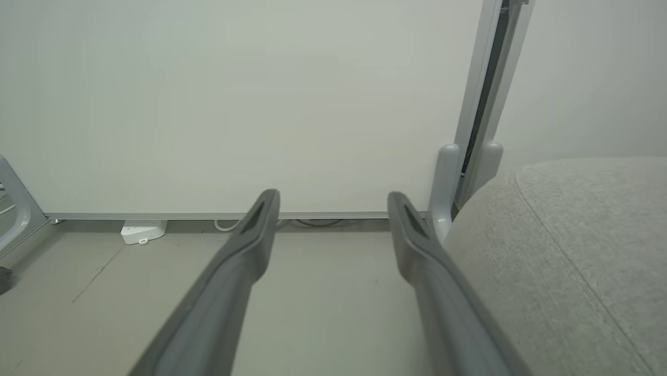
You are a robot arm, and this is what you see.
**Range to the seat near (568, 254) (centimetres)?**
17.4 cm

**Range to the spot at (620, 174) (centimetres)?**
21.4 cm

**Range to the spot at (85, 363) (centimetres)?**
43.1 cm

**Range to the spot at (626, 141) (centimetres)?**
50.3 cm

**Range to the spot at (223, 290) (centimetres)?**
6.9 cm

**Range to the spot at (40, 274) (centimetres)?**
58.4 cm

